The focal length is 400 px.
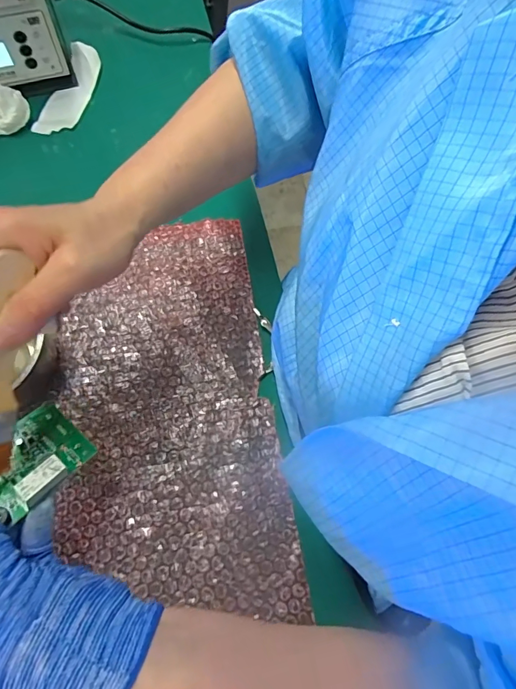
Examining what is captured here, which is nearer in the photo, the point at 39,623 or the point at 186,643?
the point at 39,623

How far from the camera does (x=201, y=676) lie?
211mm

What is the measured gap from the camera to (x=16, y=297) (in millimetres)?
193

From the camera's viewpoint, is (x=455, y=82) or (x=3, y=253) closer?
(x=455, y=82)

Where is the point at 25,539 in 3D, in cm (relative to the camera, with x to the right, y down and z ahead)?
(-14.6, 12.0, 25.7)

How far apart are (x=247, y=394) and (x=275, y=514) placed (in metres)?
0.107

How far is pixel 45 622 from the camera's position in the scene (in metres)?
0.197

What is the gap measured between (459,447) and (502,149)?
10.6cm

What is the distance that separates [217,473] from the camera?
0.377 meters

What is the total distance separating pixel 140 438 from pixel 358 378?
0.251m

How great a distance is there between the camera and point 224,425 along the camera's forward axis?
0.390 meters

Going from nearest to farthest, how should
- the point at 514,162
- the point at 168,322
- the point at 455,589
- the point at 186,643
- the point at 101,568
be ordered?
the point at 514,162
the point at 455,589
the point at 186,643
the point at 101,568
the point at 168,322

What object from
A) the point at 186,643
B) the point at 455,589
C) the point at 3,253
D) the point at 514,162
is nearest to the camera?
the point at 514,162

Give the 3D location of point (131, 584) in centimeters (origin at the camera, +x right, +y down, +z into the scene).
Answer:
(-10.3, 19.1, 34.1)

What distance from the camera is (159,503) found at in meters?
0.365

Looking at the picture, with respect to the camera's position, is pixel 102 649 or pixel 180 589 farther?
pixel 180 589

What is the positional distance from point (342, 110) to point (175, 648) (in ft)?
0.967

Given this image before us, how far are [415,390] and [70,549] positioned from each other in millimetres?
318

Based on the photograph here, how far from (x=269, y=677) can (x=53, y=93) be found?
0.647m

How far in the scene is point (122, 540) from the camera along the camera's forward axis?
351mm

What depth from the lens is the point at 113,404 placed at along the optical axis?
384 mm

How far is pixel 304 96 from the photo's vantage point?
0.267m

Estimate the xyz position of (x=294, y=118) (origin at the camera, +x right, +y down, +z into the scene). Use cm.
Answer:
(2.6, -16.5, 28.3)
